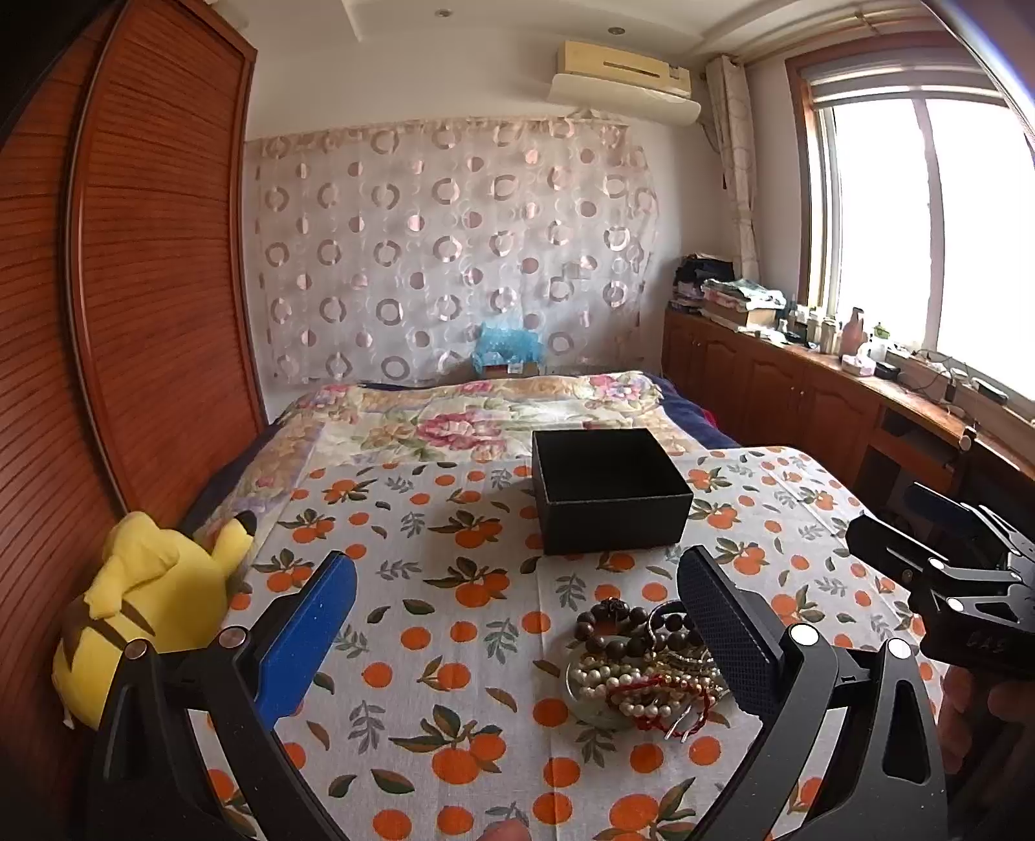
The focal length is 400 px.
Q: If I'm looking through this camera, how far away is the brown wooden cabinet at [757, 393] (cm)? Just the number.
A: 154.6
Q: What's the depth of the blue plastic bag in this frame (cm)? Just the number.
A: 214.5
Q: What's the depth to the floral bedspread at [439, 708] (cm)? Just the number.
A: 20.3
